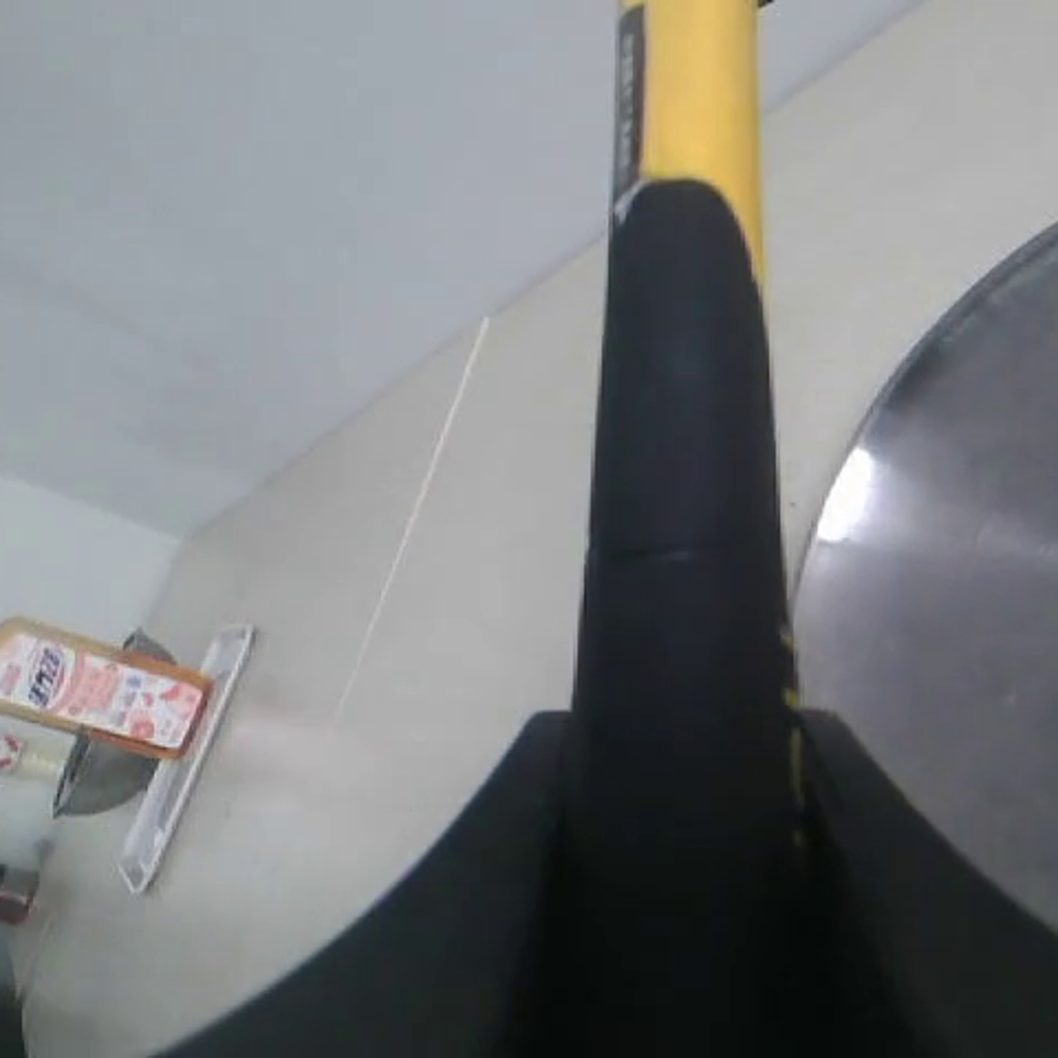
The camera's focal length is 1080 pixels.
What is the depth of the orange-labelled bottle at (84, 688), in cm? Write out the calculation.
Physical size ≈ 9.2 cm
Opposite edges: (71, 733), (99, 642)
Size in the image = sqrt((99 - 71)^2 + (733 - 642)^2) = 95 px
Depth = focal length * physical size / size in the image = 1080 * 9.2 / 95 = 104.6 cm
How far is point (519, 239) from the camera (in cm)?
75.9
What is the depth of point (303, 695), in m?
0.850
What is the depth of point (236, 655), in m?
1.131
